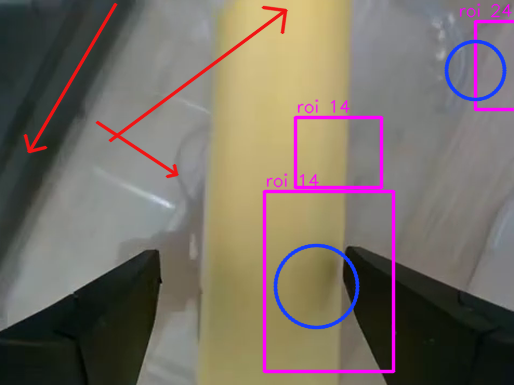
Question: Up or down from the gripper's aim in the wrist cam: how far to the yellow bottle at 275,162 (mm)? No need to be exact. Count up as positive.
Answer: +26

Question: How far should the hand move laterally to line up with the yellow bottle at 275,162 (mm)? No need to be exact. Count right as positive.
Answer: +9

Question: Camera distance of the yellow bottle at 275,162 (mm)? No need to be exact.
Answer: 118

